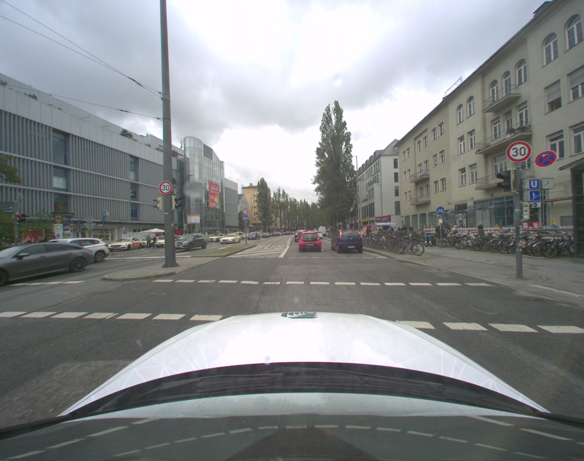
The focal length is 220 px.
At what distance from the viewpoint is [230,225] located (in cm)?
7823

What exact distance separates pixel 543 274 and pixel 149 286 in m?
11.6

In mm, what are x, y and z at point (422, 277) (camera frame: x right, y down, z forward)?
(3948, 1493, 6823)

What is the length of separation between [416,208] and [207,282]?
130ft

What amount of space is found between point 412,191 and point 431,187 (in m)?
5.72

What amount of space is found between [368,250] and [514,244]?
7.41 meters

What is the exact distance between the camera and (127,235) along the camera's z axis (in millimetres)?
43795

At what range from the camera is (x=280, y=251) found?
55.3ft

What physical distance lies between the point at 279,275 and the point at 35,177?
43218mm

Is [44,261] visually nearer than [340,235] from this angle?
Yes

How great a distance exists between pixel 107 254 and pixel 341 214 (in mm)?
41161

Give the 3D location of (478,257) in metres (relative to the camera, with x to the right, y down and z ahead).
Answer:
(8.30, 1.29, 9.97)

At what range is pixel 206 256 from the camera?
13.4m

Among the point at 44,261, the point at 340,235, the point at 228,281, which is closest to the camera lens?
the point at 228,281

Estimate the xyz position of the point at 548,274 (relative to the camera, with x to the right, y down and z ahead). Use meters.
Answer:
(7.41, 1.31, 6.40)

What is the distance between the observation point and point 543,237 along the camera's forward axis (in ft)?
35.7

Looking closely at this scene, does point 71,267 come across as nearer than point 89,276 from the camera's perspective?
No

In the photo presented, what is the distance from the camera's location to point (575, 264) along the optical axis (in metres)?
7.46

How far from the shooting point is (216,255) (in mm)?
13561

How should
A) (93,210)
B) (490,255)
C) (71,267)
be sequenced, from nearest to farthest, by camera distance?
(71,267) < (490,255) < (93,210)

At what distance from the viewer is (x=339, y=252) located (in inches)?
564

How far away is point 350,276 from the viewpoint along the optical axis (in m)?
7.19

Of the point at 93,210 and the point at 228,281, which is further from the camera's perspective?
the point at 93,210
